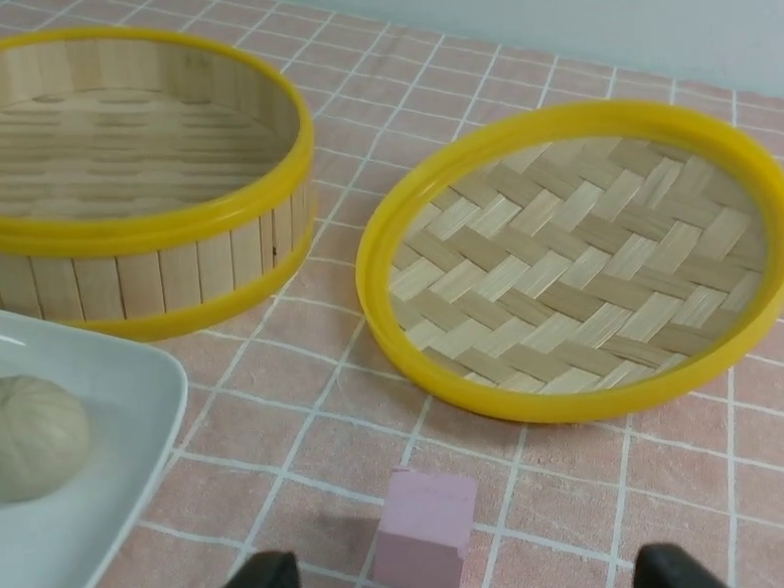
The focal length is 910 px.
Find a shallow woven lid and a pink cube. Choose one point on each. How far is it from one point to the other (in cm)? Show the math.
Shallow woven lid: at (581, 260), depth ≈ 49.2 cm
Pink cube: at (429, 511), depth ≈ 34.5 cm
Offset across the image ≈ 14.1 cm
Depth offset = 49.2 - 34.5 = 14.7 cm
Straight-line distance = sqrt(offset across the image^2 + depth offset^2) = sqrt(14.1^2 + 14.7^2) = 20.4 cm
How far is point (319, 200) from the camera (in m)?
0.561
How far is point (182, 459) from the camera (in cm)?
39.9
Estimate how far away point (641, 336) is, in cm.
44.0
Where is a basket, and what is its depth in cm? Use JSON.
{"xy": [89, 152], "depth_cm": 53.0}
